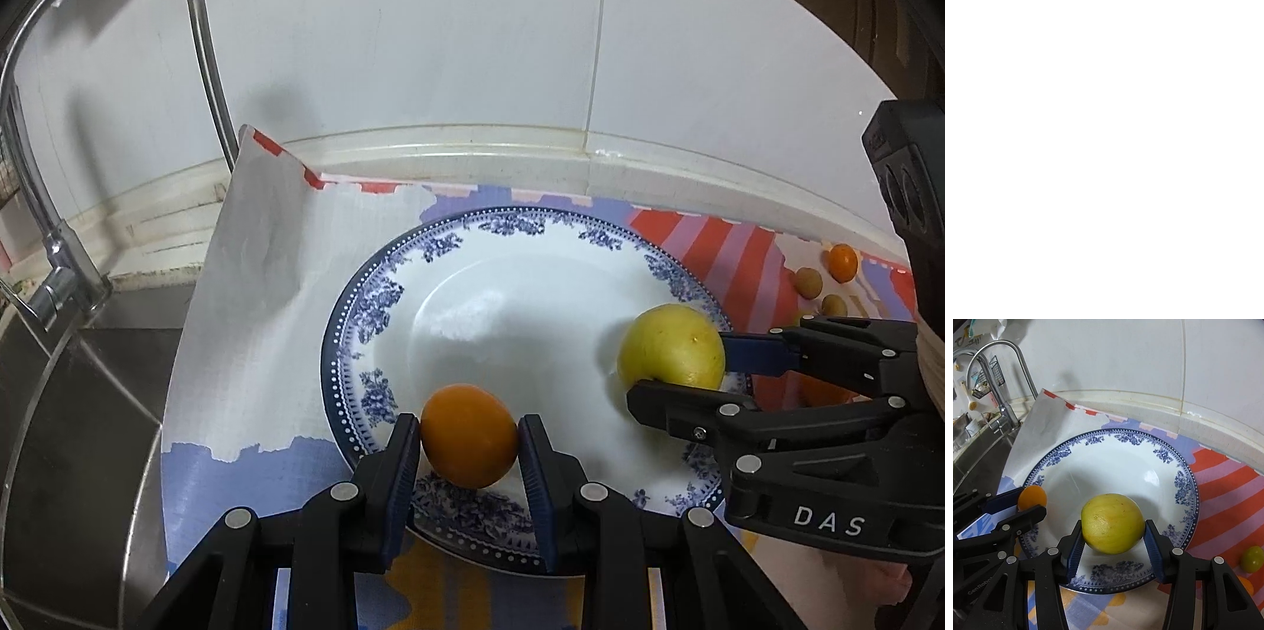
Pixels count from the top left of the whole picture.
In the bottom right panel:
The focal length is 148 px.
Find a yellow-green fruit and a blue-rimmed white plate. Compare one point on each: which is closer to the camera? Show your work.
Yellow-green fruit: pixel (1113, 522), depth ≈ 9.6 cm
Blue-rimmed white plate: pixel (1184, 481), depth ≈ 15.2 cm
Depths: 9.6 < 15.2
Answer: yellow-green fruit
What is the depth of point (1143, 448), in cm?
19.6
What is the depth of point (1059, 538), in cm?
13.8
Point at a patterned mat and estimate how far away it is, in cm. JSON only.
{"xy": [1232, 491], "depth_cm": 14.2}
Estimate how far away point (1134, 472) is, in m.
0.177
